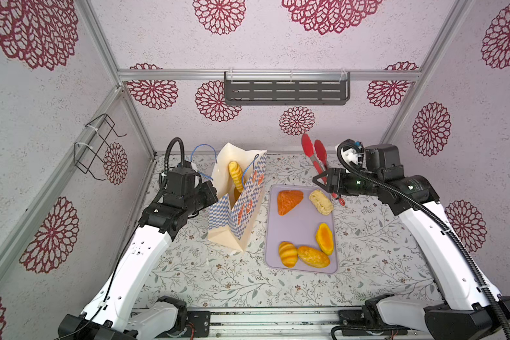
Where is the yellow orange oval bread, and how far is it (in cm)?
(324, 235), 91.2 cm
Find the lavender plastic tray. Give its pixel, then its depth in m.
(304, 216), 1.001 m
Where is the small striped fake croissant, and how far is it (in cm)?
(288, 252), 87.2 cm
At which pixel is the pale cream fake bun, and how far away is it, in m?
(325, 207), 0.982 m
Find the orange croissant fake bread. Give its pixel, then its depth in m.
(286, 203), 0.998 m
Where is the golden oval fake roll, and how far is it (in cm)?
(312, 257), 84.3 cm
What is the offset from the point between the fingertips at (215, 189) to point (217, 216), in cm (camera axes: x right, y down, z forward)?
0.6, 8.9, 1.5
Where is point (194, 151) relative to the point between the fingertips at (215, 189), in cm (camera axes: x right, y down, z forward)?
-6.2, -12.2, -1.6
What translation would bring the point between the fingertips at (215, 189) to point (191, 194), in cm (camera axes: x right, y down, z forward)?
-2.6, 0.0, -18.5
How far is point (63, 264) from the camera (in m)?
0.707
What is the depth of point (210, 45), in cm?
88.1
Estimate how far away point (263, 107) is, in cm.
108.9
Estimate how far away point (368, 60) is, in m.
0.925
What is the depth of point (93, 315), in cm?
39.0
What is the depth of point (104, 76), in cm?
90.4
